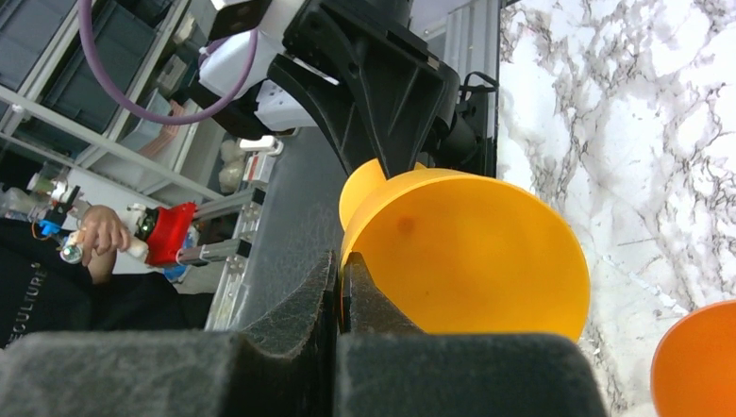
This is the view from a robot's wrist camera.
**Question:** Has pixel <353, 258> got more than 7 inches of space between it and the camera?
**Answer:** no

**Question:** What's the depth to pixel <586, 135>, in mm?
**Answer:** approx. 447 millimeters

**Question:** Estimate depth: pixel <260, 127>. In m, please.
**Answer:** approx. 0.55 meters

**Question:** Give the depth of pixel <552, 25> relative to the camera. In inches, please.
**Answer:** approx. 21 inches

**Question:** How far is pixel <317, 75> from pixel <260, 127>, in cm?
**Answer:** approx. 29 centimeters

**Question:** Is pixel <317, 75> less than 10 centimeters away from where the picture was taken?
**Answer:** no

